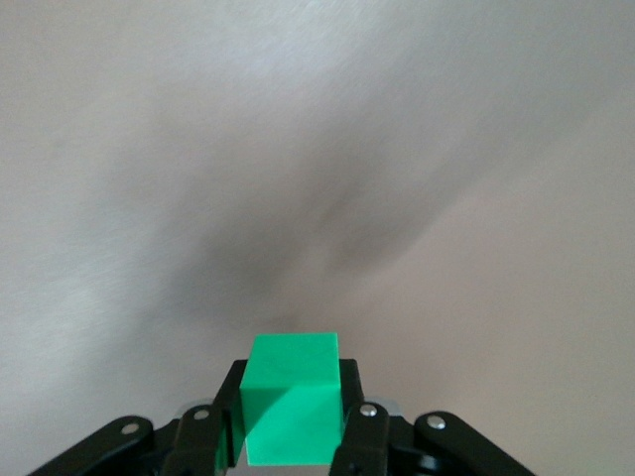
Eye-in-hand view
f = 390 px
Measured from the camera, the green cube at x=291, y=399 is 13 centimetres away.
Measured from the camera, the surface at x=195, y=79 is 18 centimetres away.
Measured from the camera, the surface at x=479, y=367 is 26 centimetres away.
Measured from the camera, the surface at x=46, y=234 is 20 centimetres away.
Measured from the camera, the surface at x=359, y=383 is 14 centimetres away.
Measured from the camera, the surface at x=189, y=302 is 22 centimetres away.
